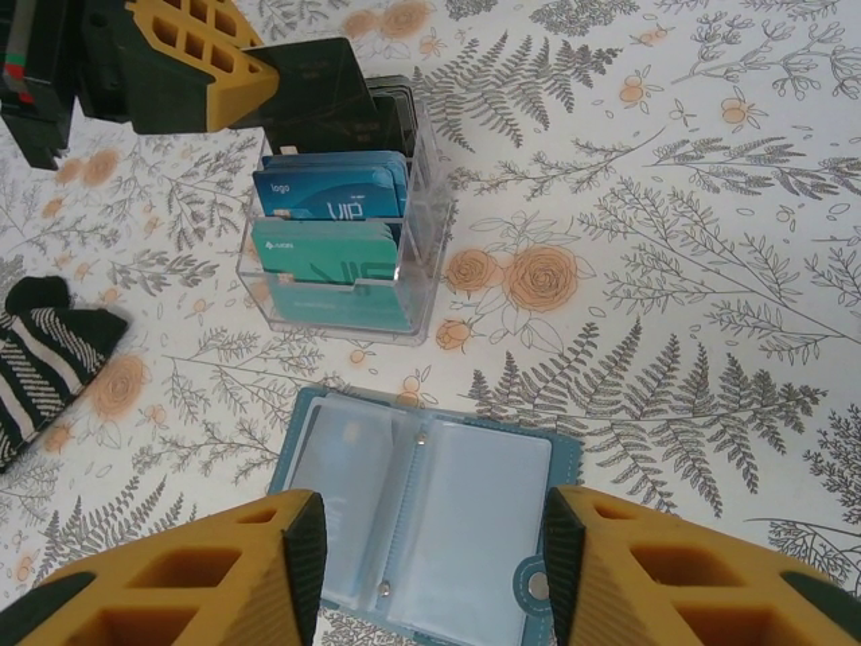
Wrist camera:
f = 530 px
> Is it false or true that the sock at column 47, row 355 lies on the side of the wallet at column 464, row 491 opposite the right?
True
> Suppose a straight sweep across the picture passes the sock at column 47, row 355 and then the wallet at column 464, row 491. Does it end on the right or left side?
Right
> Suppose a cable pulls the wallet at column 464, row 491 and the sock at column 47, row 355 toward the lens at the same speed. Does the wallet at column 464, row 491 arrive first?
Yes
